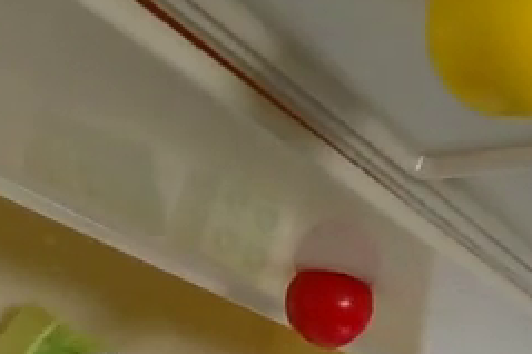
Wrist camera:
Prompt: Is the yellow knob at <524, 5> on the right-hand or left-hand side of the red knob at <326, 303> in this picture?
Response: Right.

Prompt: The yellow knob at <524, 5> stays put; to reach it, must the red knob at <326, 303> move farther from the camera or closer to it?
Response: Closer.

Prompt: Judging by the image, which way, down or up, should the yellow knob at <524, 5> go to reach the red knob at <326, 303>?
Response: Down.

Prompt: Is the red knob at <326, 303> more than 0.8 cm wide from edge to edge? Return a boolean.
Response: True

